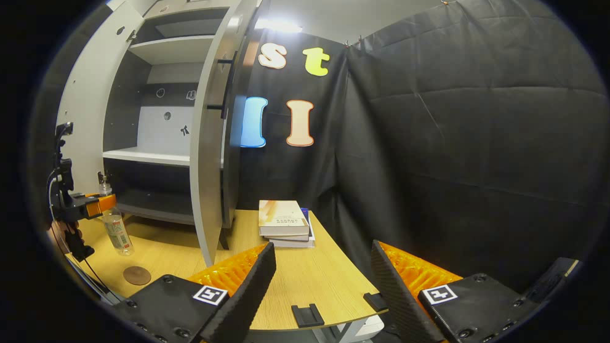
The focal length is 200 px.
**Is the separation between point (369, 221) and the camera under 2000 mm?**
Yes

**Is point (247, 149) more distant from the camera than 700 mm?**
Yes

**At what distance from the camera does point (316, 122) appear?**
~1158 mm

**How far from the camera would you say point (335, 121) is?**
~1208 mm

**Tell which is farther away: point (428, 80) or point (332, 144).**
Point (332, 144)

